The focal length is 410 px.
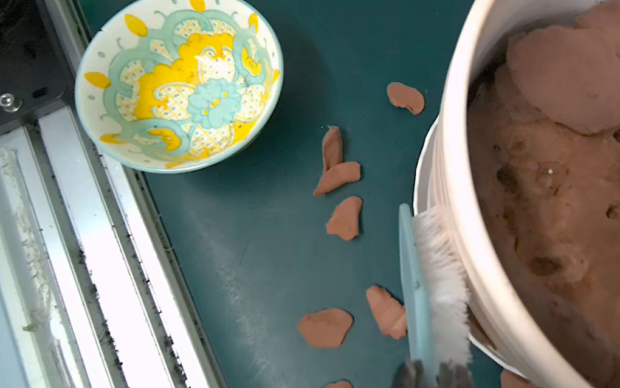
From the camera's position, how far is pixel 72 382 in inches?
12.55

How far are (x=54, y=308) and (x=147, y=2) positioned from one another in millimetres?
204

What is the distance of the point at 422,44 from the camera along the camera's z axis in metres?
0.330

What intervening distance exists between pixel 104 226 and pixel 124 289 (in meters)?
0.046

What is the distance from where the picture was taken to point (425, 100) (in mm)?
318

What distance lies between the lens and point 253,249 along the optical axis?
318 millimetres

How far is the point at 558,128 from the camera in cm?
17.4

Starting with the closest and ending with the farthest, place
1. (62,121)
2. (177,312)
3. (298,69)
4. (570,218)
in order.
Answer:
(570,218) < (177,312) < (298,69) < (62,121)

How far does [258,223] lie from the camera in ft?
1.055

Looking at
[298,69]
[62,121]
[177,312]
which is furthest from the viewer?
[62,121]

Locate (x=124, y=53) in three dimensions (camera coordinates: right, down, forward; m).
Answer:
(-0.125, -0.094, 0.327)

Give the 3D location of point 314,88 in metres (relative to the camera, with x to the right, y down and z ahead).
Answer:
(0.007, -0.081, 0.338)

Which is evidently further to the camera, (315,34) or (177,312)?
(315,34)

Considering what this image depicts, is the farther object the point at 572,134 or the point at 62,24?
the point at 62,24

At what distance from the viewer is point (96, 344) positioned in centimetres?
32.5

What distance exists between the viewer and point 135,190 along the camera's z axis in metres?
0.347

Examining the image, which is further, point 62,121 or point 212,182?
point 62,121

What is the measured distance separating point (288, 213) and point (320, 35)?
143mm

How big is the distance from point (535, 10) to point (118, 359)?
333 millimetres

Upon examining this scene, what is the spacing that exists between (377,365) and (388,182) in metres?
0.119

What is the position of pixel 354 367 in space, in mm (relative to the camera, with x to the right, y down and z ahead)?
(33, 108, 285)

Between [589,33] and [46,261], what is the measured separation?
373 millimetres

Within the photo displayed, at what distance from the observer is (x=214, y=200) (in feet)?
1.089
